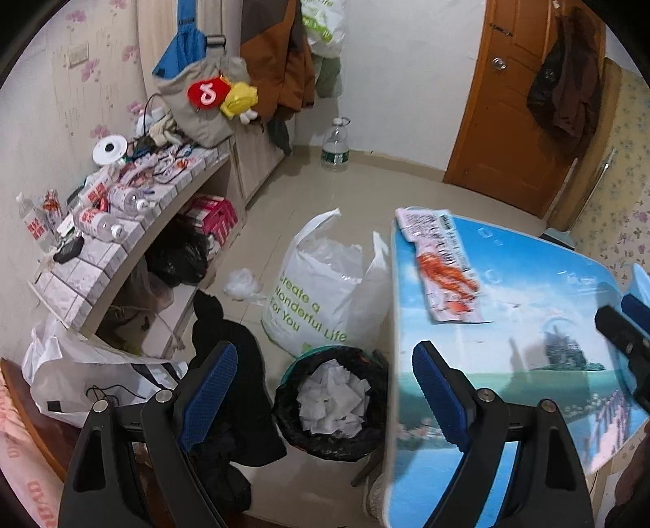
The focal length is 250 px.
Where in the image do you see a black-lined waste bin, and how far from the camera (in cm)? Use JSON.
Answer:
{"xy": [331, 402], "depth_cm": 49.7}

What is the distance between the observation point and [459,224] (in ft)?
0.941

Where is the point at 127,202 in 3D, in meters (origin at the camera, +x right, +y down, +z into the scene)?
(-0.476, -0.176, 0.447)

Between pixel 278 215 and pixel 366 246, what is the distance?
433mm

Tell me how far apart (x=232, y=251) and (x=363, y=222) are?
0.600 metres

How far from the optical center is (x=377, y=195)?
1.268 m

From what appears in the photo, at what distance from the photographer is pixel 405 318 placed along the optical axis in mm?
200

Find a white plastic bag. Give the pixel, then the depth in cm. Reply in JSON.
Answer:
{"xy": [325, 284], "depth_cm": 54.1}

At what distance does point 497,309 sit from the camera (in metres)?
0.206

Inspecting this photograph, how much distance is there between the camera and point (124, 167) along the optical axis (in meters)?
0.519

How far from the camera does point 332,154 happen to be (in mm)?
1309

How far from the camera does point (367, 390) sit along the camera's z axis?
51.6cm

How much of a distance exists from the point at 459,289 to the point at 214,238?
850 mm

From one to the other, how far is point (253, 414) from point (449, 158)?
1.626 meters

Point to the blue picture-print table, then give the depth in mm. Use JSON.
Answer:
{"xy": [528, 366], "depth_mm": 165}

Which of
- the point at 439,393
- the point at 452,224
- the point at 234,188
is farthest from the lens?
the point at 234,188

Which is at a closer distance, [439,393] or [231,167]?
[439,393]

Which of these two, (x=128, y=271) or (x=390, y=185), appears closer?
(x=128, y=271)

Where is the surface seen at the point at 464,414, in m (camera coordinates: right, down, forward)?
(0.044, 0.044, 0.061)

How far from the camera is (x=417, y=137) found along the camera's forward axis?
1.251 m
